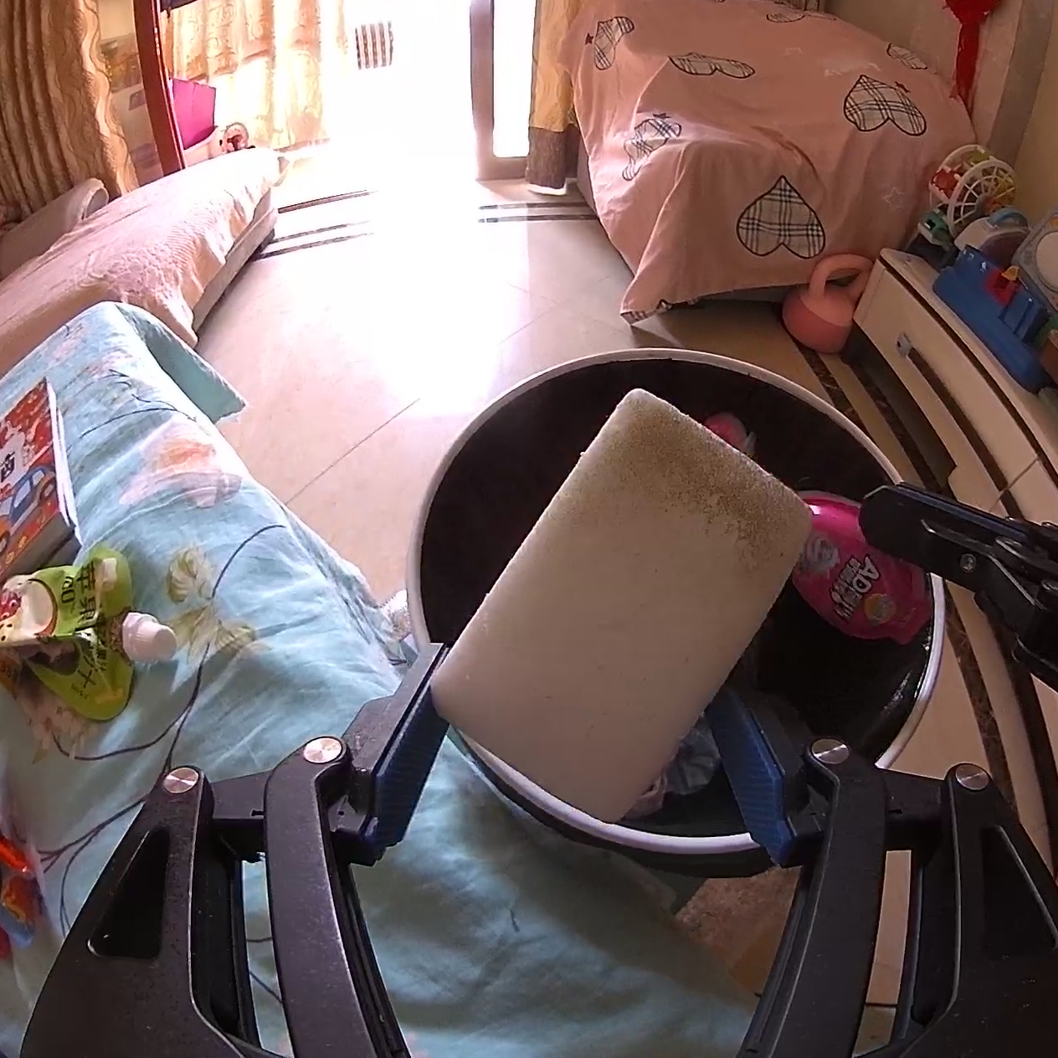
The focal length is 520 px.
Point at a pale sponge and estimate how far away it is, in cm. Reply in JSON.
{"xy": [641, 583], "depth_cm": 9.5}
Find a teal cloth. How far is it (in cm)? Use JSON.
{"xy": [516, 942], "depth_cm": 11.2}
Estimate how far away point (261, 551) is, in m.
0.195
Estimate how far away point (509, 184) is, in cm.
170.8
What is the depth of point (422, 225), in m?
1.473
